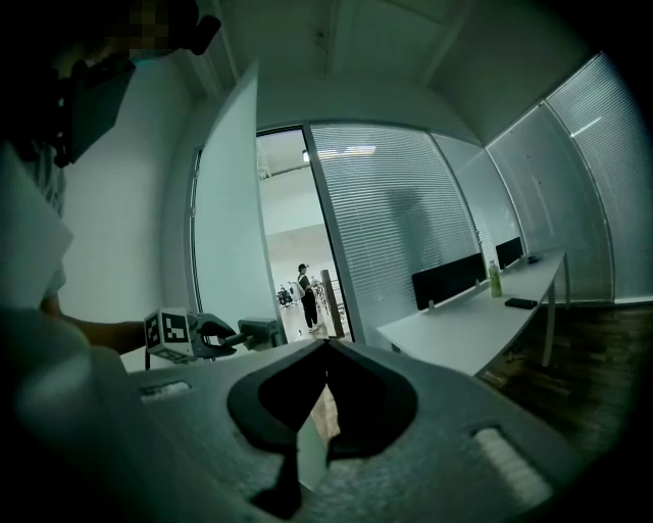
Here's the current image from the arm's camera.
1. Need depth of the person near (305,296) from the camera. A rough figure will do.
Depth: 274 cm.
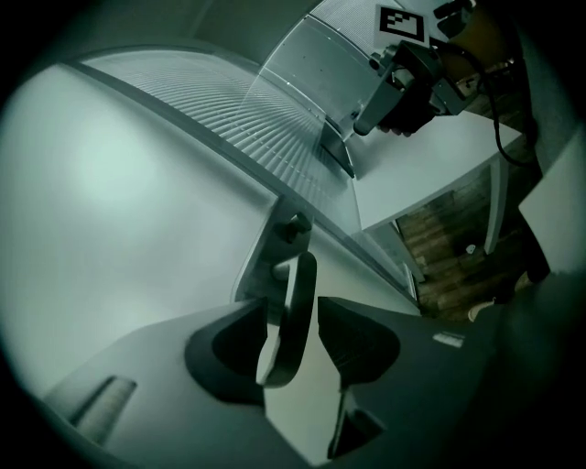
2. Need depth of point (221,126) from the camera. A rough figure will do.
Depth: 27 cm.
